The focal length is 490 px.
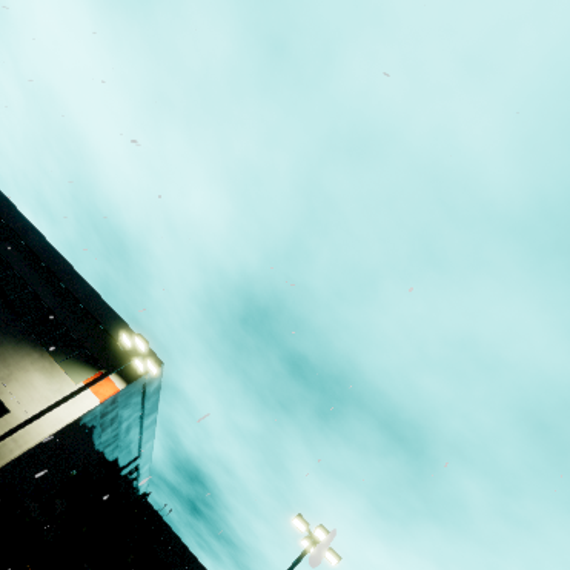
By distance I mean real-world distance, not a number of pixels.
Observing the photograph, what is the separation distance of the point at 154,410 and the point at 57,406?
8282mm

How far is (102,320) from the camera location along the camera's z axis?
993 inches

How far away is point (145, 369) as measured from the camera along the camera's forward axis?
23392mm

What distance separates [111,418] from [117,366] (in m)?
4.63

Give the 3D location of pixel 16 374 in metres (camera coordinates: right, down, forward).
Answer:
(-12.16, 4.16, 22.57)

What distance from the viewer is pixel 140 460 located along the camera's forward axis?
32201mm

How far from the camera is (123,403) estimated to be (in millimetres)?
24870

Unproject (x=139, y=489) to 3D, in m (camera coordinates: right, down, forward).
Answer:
(-11.13, 15.68, 36.68)

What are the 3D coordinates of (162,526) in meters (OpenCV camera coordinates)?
(-10.17, 19.99, 39.38)

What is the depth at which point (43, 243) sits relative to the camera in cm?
2743

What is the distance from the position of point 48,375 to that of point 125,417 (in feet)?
16.3

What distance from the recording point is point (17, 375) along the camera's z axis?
22543mm

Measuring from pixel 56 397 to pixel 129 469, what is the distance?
12027 millimetres

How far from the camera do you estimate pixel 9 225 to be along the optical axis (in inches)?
1089

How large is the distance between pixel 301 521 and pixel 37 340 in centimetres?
1509

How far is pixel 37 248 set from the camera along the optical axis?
2712 cm

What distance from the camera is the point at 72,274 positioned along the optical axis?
2660cm
